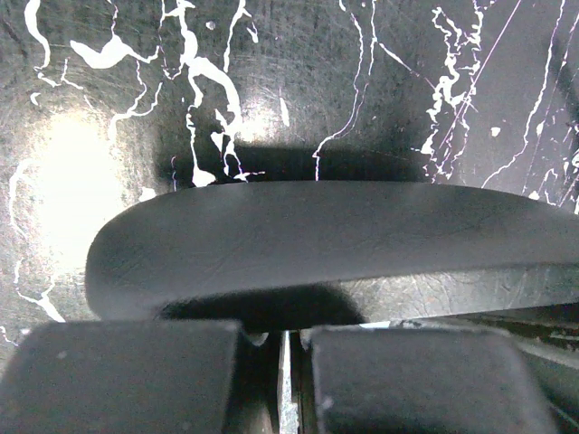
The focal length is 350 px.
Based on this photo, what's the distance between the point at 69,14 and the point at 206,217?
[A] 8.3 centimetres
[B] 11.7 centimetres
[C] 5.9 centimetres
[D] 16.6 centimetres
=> [A]
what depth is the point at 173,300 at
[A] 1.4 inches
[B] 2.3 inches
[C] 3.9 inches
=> [B]
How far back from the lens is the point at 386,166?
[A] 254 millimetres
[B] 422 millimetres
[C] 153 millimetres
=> [C]
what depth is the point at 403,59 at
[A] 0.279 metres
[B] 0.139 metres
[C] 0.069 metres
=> [B]
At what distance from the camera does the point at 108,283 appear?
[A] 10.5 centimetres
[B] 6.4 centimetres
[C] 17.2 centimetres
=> [B]
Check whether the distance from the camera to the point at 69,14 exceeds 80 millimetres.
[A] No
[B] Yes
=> [B]
